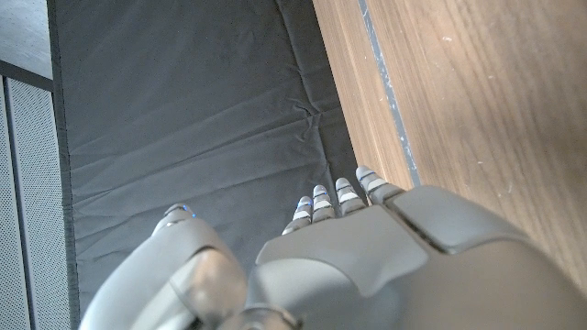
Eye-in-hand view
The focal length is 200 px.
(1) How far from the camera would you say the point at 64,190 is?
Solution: Approx. 0.625 m
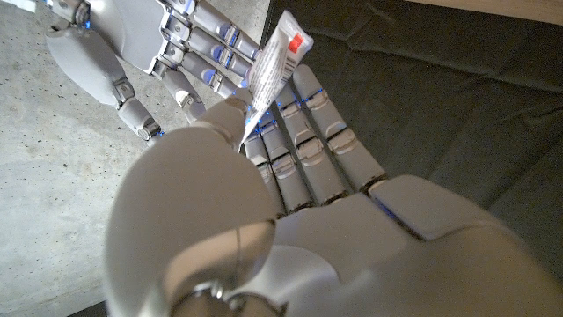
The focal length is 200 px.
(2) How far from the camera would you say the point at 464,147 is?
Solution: Approx. 0.355 m
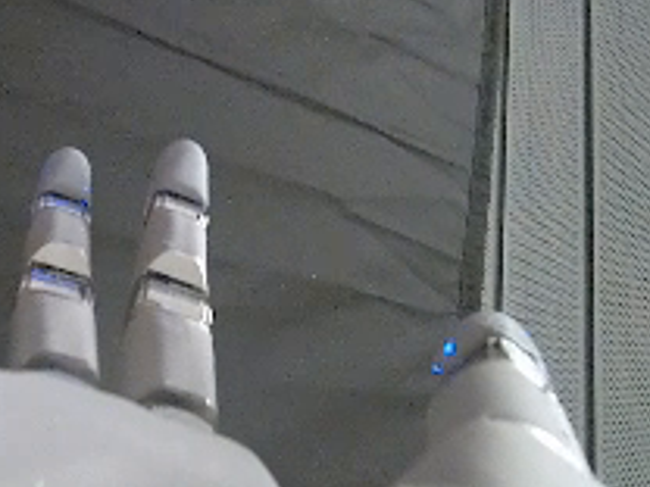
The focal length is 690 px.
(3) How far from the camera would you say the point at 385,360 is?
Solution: Approx. 0.773 m
